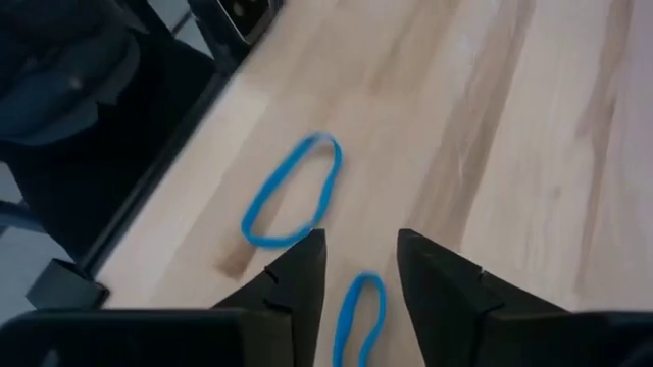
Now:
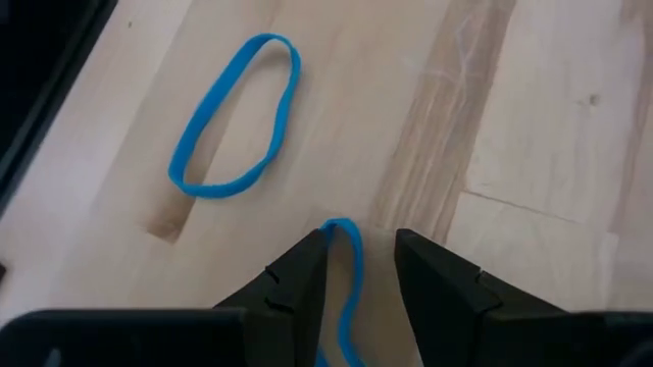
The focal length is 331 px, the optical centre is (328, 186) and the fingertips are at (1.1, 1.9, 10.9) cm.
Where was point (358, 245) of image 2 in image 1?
[382, 293]
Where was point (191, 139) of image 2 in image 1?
[259, 202]
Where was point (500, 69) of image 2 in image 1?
[487, 169]
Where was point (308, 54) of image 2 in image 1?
[348, 148]
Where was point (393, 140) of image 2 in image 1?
[408, 215]
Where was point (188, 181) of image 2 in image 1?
[253, 234]
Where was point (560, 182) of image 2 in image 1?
[533, 251]
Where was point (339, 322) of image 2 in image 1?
[360, 350]
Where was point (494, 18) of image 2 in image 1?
[483, 133]
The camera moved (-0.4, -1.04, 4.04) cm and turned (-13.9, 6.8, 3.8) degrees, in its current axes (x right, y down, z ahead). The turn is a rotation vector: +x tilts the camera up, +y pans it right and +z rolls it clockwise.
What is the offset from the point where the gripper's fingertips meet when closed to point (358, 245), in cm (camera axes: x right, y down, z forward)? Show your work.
In image 1: (382, 293)
Lens distortion: small
With the camera's turn undone = (382, 293) rotated by (13.9, -6.8, -3.8) degrees = (345, 206)
Shift in y = 206 - 245 = -39 px
Pixels from centre = 206 - 186 = 20 px
Depth = (focal length × move down - pixels from centre × move ahead) / shift = (331 × (-1.04) - 20 × 4.04) / (-39) = (-344.24 - 80.8) / (-39) = -425.04 / (-39) = 10.9 cm
Right of the camera = (x - centre x) × depth / focal length = (358 - 328) × 10.9 / 331 = 1.0 cm
Down from the camera = (y - centre y) × depth / focal length = (245 - 186) × 10.9 / 331 = 1.9 cm
From the fingertips = (right, down, depth) - fingertips = (1.0, 1.9, 10.9) - (1.1, 1.9, 10.9) = (-0.1, 0.0, 0.0) cm
Between the fingers? yes
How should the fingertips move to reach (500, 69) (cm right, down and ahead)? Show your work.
In image 1: (487, 169)
Lens distortion: small
With the camera's turn undone = (487, 169) rotated by (13.9, -6.8, -3.8) degrees = (443, 79)
Shift in x = 443 - 500 = -57 px
Pixels from centre = 443 - 328 = 115 px
Depth = (focal length × move right - pixels from centre × move ahead) / shift = (331 × (-0.4) - 115 × 4.04) / (-57) = (-132.4 - 464.6) / (-57) = -597 / (-57) = 10.5 cm
Right of the camera = (x - centre x) × depth / focal length = (500 - 328) × 10.5 / 331 = 5.5 cm
Down from the camera = (y - centre y) × depth / focal length = (69 - 186) × 10.5 / 331 = -3.7 cm
From the fingertips = (right, down, depth) - fingertips = (5.5, -3.7, 10.5) - (1.1, 1.9, 10.9) = (4.4, -5.6, -0.4) cm
Between the fingers? no
